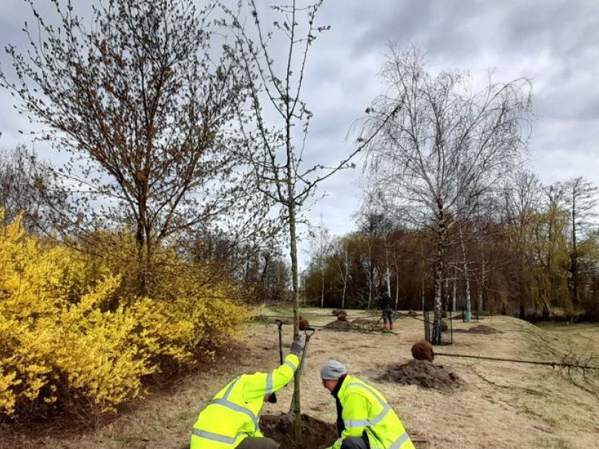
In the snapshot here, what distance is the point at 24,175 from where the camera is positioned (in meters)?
9.72

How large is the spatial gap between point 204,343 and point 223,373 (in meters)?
1.04

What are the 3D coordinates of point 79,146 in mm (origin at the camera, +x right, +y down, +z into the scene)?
(-3213, -1131, 6421)

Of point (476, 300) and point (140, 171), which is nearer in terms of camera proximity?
point (140, 171)

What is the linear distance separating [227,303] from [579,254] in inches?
1086

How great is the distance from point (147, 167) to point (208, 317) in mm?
2825

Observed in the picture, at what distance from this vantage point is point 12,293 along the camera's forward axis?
4386 mm

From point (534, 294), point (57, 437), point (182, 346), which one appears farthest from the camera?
point (534, 294)

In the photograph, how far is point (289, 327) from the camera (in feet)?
51.2

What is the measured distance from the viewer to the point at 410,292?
121ft

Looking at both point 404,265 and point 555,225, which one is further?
point 404,265

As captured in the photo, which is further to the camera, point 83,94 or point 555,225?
point 555,225

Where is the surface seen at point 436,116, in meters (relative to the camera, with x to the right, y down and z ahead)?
(3.68, -2.88, 12.01)

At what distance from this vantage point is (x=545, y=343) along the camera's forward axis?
15000mm

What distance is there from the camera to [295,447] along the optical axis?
452cm

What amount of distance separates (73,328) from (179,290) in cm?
257

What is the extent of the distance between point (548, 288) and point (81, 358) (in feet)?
96.0

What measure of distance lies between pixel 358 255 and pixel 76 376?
33832mm

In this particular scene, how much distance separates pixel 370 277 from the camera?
34.3m

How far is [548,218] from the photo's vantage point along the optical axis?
2850cm

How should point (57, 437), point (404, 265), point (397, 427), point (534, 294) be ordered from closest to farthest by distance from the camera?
point (397, 427) < point (57, 437) < point (534, 294) < point (404, 265)

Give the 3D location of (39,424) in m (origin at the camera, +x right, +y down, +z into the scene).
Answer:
(-2.89, 2.23, 4.81)

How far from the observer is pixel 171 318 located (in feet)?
22.3
